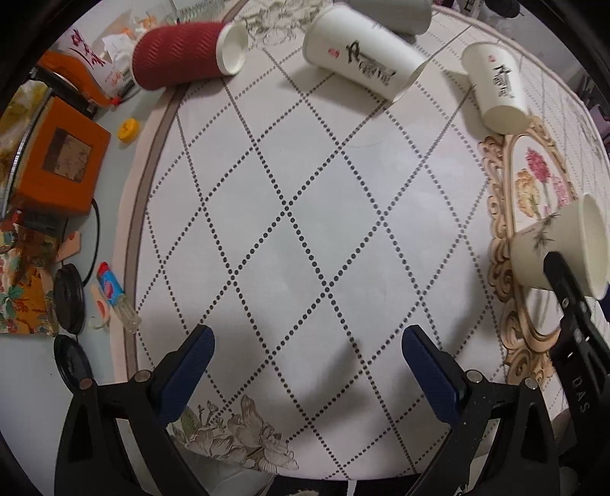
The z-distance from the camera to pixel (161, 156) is 17.8 centimetres.
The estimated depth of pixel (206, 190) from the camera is 17.0 centimetres.
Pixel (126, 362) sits 16.5 centimetres from the camera.
